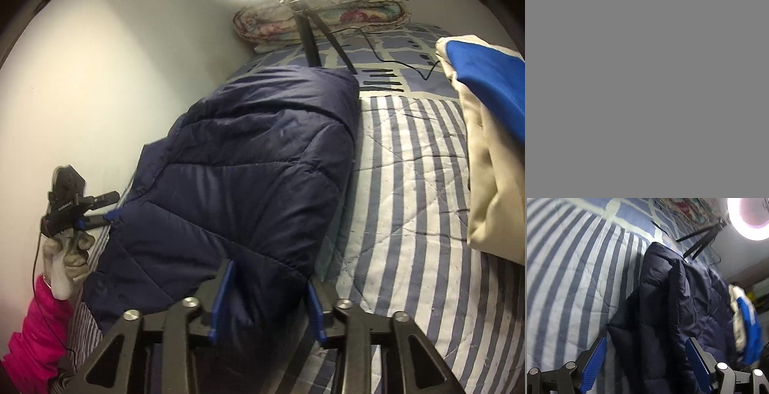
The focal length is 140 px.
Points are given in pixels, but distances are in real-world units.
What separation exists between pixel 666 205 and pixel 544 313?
88.6 centimetres

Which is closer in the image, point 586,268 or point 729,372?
point 729,372

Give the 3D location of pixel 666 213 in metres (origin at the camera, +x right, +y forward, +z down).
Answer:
(0.097, 0.615, -0.435)

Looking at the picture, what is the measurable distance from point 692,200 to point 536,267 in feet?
2.960

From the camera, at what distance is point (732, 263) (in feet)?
5.822

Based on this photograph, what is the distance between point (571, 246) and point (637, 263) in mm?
123

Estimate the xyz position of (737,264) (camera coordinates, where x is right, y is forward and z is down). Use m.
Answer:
(1.409, 1.775, -0.523)

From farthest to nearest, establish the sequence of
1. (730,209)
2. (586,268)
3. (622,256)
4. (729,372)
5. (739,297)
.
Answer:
(739,297) > (730,209) > (622,256) > (586,268) > (729,372)

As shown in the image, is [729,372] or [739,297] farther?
[739,297]

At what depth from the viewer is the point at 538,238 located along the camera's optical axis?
130 millimetres

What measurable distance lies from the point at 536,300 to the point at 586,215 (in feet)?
0.652

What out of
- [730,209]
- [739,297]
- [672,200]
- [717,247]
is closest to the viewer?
[730,209]

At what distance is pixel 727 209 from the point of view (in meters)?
0.298

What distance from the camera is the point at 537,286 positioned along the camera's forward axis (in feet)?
0.374

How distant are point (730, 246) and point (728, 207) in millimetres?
1543

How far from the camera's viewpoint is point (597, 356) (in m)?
0.086

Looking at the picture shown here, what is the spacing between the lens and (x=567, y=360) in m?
0.108

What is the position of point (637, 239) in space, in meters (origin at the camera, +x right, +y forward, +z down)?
(-0.024, 0.291, -0.130)

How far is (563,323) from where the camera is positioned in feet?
0.399

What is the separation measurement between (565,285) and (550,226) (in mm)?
111

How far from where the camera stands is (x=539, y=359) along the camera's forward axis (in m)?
0.088

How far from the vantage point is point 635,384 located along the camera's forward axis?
139 mm

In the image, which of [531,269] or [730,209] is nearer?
[531,269]
